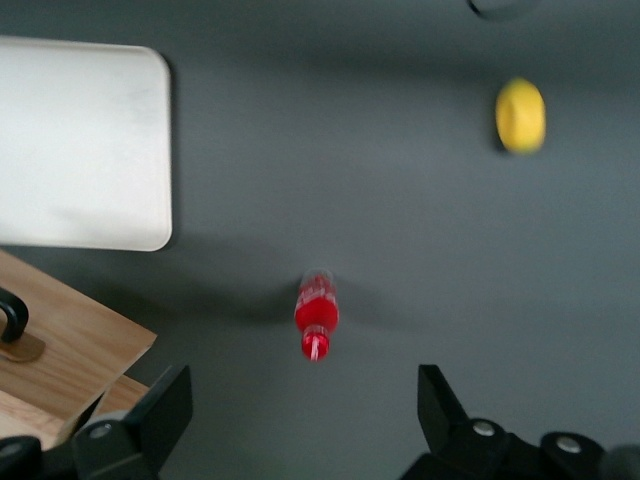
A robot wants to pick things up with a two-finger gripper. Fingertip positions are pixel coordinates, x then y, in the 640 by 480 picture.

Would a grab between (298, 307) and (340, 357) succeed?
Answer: Yes

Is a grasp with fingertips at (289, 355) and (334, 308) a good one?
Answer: Yes

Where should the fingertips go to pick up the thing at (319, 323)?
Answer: [[292, 329], [338, 330]]

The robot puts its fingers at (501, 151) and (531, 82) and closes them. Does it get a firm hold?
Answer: Yes

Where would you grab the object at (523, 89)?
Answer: [[482, 123], [551, 112]]

